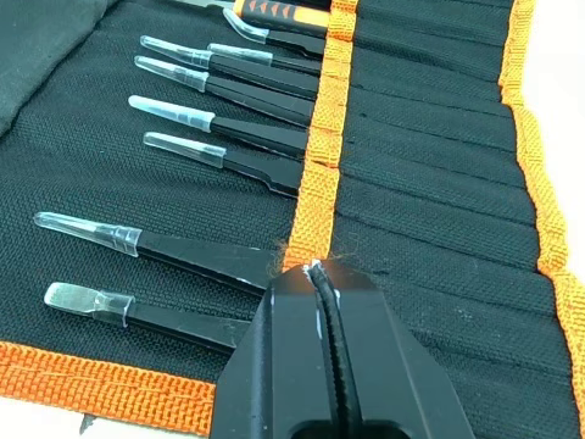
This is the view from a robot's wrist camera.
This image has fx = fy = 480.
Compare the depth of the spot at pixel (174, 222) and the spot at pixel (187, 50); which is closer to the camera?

The spot at pixel (174, 222).

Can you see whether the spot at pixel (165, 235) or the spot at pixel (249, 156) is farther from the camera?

The spot at pixel (249, 156).

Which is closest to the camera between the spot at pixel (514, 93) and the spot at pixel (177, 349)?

The spot at pixel (177, 349).

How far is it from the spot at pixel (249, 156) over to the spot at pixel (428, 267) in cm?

5.4 cm.

